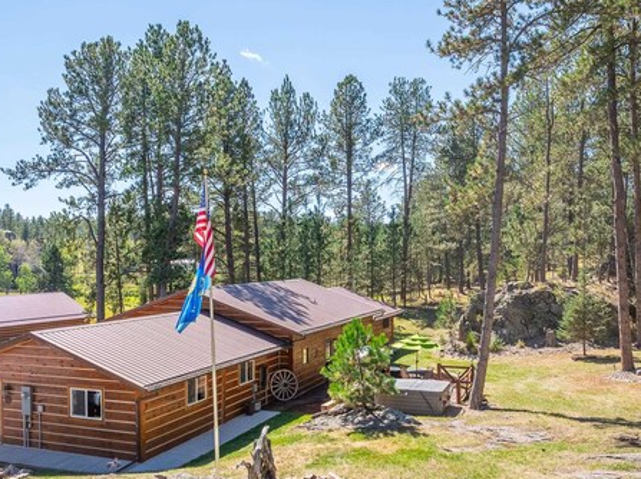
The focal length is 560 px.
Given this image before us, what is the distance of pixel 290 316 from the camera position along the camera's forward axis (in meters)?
22.9

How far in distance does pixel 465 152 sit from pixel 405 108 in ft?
19.2

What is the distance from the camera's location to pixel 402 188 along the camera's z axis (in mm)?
47019

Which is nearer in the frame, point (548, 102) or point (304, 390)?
point (304, 390)

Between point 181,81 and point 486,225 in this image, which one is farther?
point 486,225

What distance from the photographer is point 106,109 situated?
31.4 metres

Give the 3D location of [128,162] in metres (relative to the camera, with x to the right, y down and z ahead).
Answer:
(-11.22, -4.44, 32.89)

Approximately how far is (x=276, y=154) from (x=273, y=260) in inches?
299

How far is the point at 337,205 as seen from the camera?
45.7 metres

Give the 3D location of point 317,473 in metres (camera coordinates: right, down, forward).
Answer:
(-0.06, 4.87, 11.27)

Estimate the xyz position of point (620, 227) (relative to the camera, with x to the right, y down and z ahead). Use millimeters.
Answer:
(10563, -413, 19540)

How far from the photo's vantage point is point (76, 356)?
46.5 feet

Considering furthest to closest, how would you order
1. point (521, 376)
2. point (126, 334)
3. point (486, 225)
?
1. point (486, 225)
2. point (521, 376)
3. point (126, 334)

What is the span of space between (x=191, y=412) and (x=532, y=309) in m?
19.0

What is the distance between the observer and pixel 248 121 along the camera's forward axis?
124ft

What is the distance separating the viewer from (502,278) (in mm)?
46867

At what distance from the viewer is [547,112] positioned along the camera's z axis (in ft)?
123

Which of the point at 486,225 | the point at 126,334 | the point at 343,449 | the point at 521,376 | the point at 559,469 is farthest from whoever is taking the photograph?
the point at 486,225

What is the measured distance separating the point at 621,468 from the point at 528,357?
1466 cm

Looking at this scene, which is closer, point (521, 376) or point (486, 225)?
point (521, 376)

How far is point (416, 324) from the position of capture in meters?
37.9

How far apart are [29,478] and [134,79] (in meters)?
25.2

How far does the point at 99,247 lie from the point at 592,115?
84.9 ft
